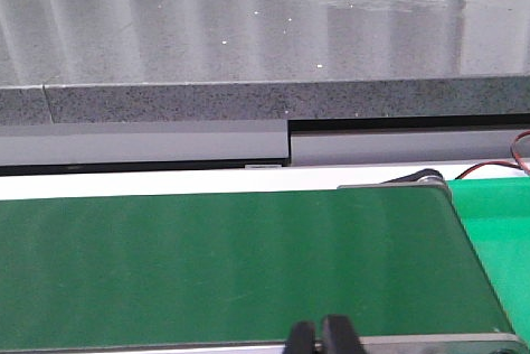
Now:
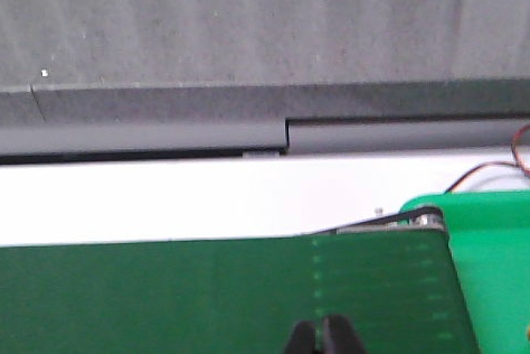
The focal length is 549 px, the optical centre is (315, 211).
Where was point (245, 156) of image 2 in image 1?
[247, 168]
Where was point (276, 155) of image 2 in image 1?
[278, 167]
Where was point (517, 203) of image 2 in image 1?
[521, 187]
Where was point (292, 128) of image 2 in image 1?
[294, 137]
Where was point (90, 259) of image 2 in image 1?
[84, 211]
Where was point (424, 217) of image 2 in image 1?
[425, 178]
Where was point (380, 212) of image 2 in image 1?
hidden
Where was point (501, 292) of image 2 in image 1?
[511, 267]
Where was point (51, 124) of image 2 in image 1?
[59, 127]
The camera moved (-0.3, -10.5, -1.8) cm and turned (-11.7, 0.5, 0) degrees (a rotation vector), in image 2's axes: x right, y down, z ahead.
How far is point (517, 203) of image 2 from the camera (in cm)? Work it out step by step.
Same point in image 1: (521, 187)
Lens distortion: small
With the camera's turn undone = (521, 187) rotated by (11.7, -0.5, 0) degrees = (522, 72)
Shift in y = 72 - 203 = -131 px
Pixels from centre = 72 - 211 = -139 px
Depth = (focal length * move down - pixels from centre * move ahead) / shift = (549 * (-10.5) - (-139) * (-1.8)) / (-131) = (-5764.5 - 250.2) / (-131) = -6014.7 / (-131) = 45.9 cm
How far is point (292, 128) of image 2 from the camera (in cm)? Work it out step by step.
Same point in image 1: (294, 137)
Lens distortion: small
With the camera's turn undone = (294, 137) rotated by (11.7, -0.5, 0) degrees = (288, 18)
Shift in y = 18 - 128 = -110 px
Pixels from centre = 18 - 211 = -193 px
Depth = (focal length * move down - pixels from centre * move ahead) / shift = (549 * (-10.5) - (-193) * (-1.8)) / (-110) = (-5764.5 - 347.4) / (-110) = -6111.9 / (-110) = 55.6 cm
